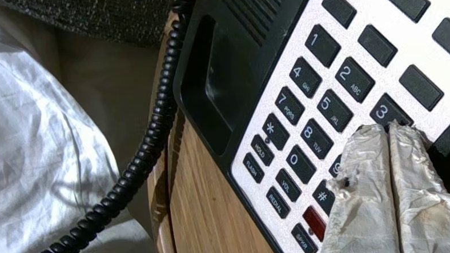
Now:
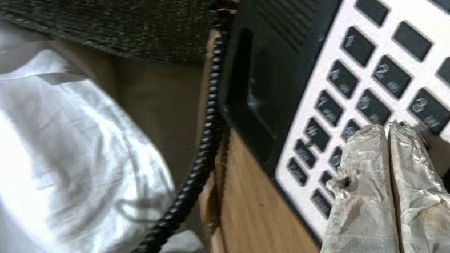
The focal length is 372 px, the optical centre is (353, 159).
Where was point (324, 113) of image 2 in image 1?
[284, 111]
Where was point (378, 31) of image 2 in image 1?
[344, 32]
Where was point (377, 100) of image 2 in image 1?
[338, 102]
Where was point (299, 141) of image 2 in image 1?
[257, 136]
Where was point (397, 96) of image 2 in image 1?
[359, 100]
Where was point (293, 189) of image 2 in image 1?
[248, 186]
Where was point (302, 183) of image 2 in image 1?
[258, 180]
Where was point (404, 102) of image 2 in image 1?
[366, 106]
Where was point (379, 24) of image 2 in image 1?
[345, 25]
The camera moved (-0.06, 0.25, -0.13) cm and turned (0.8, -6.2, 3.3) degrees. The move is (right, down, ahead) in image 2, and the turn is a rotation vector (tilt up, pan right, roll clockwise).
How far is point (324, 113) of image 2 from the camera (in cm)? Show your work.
Same point in image 1: (284, 111)
Lens distortion: small
Corrected for the turn = (284, 111) rotated by (-0.8, 6.2, -3.3) degrees = (323, 120)
Shift in y = 120 - 113 = 7 px, too small to triangulate
Depth by eye ≈ 17.5 cm
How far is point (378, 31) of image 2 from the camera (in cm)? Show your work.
Same point in image 1: (344, 32)
Lens distortion: small
Corrected for the turn = (344, 32) rotated by (-0.8, 6.2, -3.3) degrees = (377, 37)
Shift in y = 37 - 31 = 6 px, too small to triangulate
Depth by eye ≈ 14.7 cm
